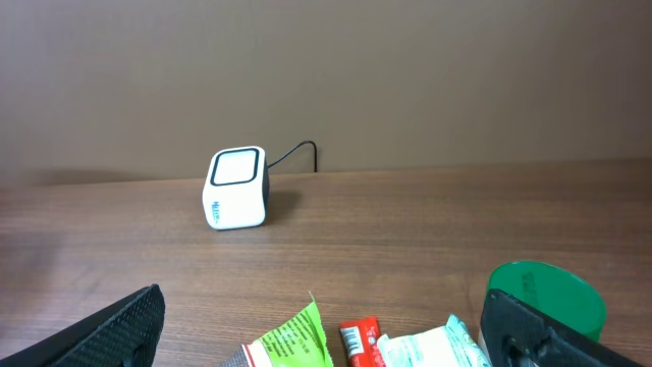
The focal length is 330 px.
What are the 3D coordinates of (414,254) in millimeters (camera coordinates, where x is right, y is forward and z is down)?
(110, 396, 86)

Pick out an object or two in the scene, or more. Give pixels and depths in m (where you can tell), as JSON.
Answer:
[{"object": "green snack packet", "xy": [295, 342], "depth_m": 0.268}, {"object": "red packet", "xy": [359, 342], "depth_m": 0.288}, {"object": "white cube scanner", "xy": [236, 189], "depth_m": 0.482}, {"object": "green-lidded container", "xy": [546, 291]}]

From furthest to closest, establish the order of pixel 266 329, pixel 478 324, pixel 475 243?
pixel 475 243
pixel 266 329
pixel 478 324

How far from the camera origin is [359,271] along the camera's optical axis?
1.246 feet

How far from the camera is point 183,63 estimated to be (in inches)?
23.34

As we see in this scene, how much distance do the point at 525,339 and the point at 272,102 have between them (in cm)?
57.6

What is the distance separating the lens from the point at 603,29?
47.8cm

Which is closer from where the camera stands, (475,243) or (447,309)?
(447,309)

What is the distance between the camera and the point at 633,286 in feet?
1.036

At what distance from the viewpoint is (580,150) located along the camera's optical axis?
56.3cm

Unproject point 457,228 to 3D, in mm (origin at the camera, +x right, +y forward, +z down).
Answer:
(176, 430, 60)

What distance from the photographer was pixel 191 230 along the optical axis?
0.507m

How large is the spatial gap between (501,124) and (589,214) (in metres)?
0.200

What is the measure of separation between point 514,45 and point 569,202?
24.8cm

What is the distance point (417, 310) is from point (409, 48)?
40.0 centimetres

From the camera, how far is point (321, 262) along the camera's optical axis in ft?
1.321

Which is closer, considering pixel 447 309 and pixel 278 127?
pixel 447 309

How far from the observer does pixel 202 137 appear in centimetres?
65.9
